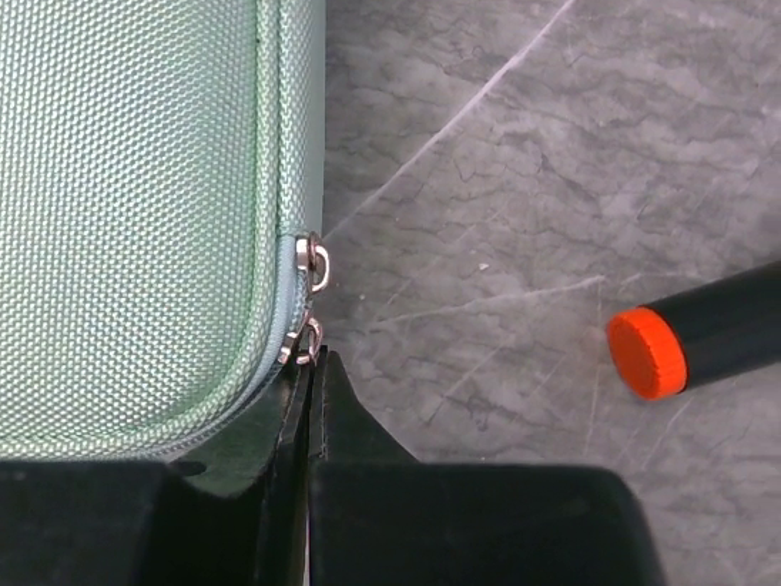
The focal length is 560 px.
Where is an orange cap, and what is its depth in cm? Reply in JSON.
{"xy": [646, 351], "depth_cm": 18.8}
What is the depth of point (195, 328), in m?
0.140
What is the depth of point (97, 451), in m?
0.142
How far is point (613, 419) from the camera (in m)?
0.214
